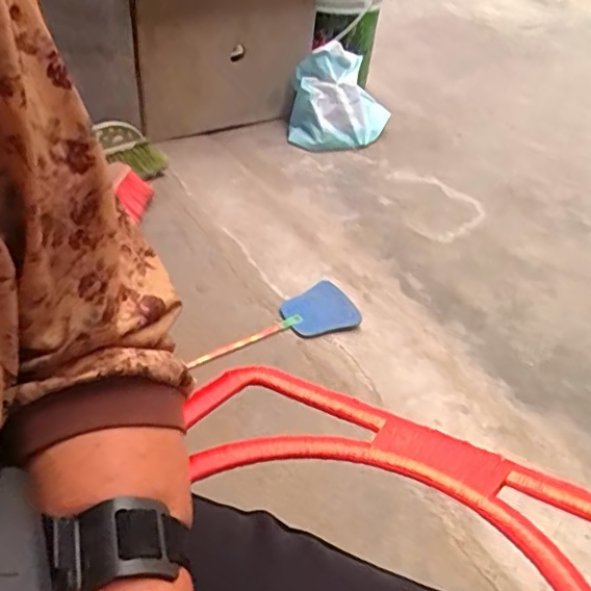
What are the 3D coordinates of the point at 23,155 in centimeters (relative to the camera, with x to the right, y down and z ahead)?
(-10.9, -5.6, 23.8)

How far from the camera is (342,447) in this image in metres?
0.381

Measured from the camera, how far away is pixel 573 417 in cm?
105.7

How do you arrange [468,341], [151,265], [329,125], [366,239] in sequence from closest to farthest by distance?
[151,265]
[468,341]
[366,239]
[329,125]

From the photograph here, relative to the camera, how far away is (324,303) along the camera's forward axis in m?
1.224

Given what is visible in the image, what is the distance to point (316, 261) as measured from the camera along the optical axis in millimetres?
1368

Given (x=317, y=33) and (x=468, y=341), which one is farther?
(x=317, y=33)

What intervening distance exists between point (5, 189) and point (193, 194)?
1.286 meters

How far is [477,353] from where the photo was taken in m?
1.191

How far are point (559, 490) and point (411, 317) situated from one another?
2.970 feet

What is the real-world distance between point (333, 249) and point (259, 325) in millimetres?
351

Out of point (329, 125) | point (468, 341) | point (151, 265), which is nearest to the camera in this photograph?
point (151, 265)

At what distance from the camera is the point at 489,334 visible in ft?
4.088

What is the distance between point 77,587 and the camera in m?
0.237

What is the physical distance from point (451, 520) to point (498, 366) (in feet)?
1.272

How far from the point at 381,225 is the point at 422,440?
46.44 inches

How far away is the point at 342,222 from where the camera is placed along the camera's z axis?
1532mm

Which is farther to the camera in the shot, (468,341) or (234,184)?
(234,184)

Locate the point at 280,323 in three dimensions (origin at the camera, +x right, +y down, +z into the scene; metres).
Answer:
(-0.029, 0.054, 1.152)

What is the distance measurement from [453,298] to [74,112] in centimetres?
112.2

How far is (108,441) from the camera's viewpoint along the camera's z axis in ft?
0.922

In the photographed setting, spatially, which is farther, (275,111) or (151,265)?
(275,111)

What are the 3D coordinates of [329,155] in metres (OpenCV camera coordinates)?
(0.101, -0.417, 1.766)
